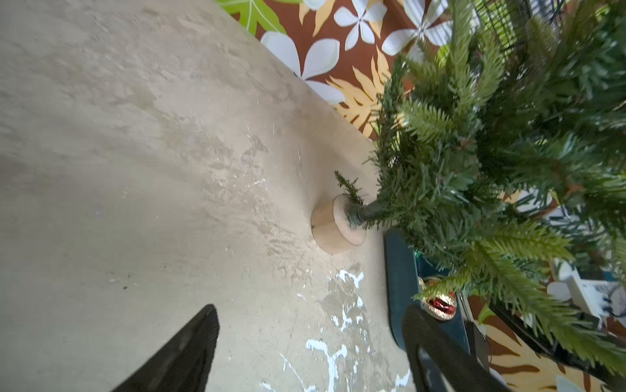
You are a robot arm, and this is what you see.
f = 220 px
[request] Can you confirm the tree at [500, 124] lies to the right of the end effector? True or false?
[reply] true
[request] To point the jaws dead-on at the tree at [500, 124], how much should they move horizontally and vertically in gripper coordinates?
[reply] right: 0.153 m and up: 0.055 m
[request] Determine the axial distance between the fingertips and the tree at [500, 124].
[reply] 0.118 m
